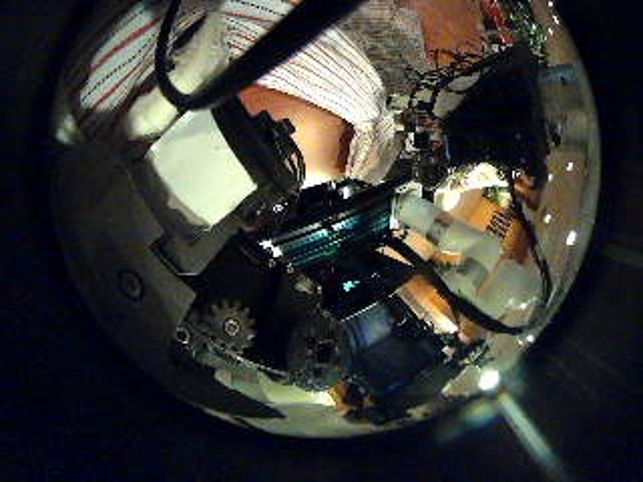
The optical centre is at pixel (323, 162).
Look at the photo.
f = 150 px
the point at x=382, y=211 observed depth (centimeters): 41.0
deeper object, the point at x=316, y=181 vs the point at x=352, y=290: point at x=352, y=290
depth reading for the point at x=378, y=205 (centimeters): 39.4
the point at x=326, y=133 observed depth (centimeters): 21.5
